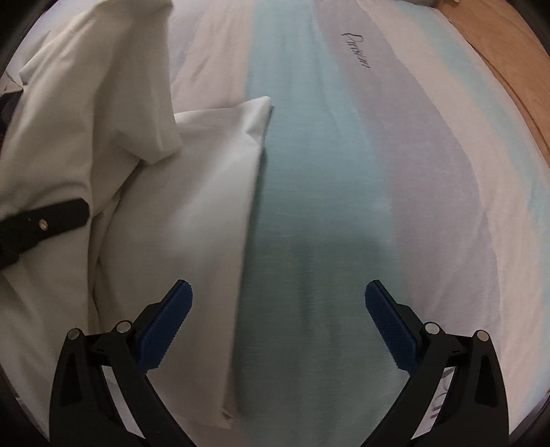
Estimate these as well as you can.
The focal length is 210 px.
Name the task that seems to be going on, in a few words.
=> Handling or folding a pale grey cloth
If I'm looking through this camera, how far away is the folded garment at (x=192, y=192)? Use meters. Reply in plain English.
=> About 0.193 metres from the camera.
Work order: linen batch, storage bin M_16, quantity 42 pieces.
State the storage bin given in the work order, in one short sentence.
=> The storage bin is M_16.
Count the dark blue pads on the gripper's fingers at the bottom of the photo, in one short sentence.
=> There are two dark blue pads.
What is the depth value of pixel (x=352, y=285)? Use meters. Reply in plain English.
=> That's 0.164 metres.
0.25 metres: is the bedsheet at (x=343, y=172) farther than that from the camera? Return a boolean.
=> false
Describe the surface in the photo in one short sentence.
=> A cloth with pale blue, lavender and cream stripes covers most of the view, with a wooden surface at the upper right.
